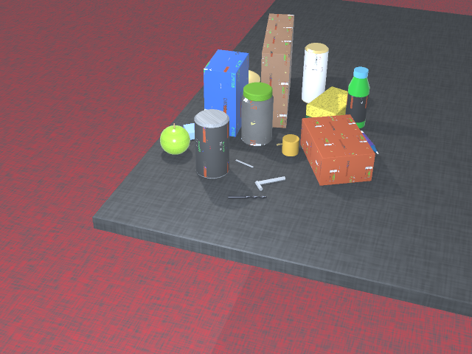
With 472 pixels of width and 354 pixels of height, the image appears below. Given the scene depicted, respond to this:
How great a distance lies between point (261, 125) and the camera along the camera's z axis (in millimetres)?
1348

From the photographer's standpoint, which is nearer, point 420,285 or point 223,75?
point 420,285

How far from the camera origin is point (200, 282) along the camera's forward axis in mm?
2021

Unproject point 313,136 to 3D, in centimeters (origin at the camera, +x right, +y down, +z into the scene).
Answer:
(15.3, -7.9, 129.4)

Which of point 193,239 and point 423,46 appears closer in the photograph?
point 193,239

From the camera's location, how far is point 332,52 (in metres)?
1.776

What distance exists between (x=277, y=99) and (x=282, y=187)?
0.237m

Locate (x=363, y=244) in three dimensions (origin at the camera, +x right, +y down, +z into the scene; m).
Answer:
(0.217, 0.115, 1.125)

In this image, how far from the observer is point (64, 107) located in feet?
9.615

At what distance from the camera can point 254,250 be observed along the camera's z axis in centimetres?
111.1

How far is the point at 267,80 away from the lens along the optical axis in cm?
138.4

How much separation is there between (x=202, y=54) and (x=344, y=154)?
227.5cm

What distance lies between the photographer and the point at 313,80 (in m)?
1.495

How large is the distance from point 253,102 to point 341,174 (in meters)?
0.230

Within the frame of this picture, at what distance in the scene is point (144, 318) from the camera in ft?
6.233

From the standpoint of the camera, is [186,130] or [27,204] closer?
[186,130]

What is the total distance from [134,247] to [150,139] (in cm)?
67.9
